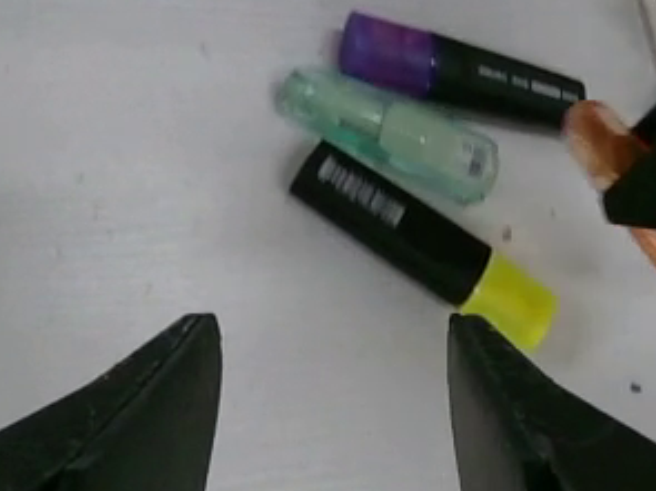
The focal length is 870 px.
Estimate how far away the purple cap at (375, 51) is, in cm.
32.1
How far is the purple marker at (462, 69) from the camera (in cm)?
33.7
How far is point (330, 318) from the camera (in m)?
0.296
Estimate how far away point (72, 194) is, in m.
0.271
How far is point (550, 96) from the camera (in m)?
0.342
